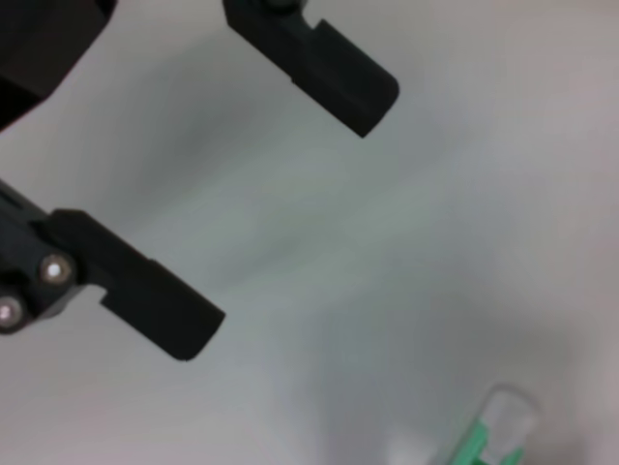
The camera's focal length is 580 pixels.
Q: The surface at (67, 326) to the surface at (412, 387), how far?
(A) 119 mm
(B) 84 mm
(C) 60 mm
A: A
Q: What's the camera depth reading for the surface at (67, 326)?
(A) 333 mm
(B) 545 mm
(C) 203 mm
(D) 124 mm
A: C
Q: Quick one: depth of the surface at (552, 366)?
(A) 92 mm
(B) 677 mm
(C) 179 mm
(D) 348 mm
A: C
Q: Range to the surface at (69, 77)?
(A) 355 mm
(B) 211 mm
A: B
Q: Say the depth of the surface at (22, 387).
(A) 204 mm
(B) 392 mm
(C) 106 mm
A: A
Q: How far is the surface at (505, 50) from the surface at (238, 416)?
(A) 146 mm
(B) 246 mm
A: A
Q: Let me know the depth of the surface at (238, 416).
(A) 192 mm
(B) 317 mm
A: A
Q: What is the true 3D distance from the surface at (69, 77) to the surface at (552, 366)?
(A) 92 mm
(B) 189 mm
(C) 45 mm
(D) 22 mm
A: B
